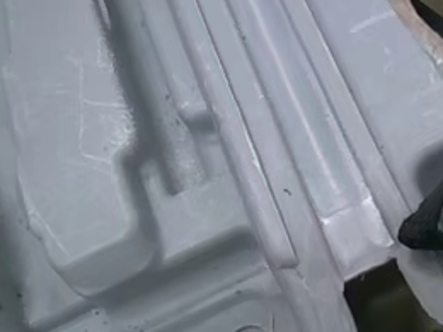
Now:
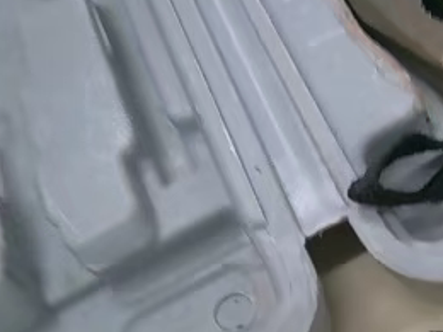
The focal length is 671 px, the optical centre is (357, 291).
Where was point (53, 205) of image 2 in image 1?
[37, 214]
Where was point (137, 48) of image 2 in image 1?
[142, 22]
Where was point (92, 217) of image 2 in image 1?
[84, 231]
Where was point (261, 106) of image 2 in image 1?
[292, 108]
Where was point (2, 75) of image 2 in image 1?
out of view
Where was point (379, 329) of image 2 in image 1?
out of view
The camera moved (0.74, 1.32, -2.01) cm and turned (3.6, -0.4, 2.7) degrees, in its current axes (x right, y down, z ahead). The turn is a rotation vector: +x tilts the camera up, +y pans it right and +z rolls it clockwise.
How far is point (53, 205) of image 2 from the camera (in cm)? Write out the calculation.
Same point in image 1: (37, 214)
Lens distortion: small
With the camera's turn undone = (37, 214) rotated by (-3.6, 0.4, -2.7) degrees = (42, 272)
Parallax in y = 272 - 205 = 67 px
Pixels from centre = 272 - 291 = -19 px
Depth = (focal length · move down - pixels from centre · move ahead) / parallax = (671 · 1.32 - (-19) · (-2.01)) / 67 = (885.72 - 38.19) / 67 = 847.53 / 67 = 12.6 cm
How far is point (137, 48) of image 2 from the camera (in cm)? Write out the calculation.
Same point in image 1: (142, 22)
Lens distortion: small
With the camera's turn undone = (142, 22) rotated by (-3.6, 0.4, -2.7) degrees = (141, 80)
Parallax in y = 80 - 48 = 32 px
Pixels from centre = 80 - 291 = -211 px
Depth = (focal length · move down - pixels from centre · move ahead) / parallax = (671 · 1.32 - (-211) · (-2.01)) / 32 = (885.72 - 424.11) / 32 = 461.61 / 32 = 14.4 cm
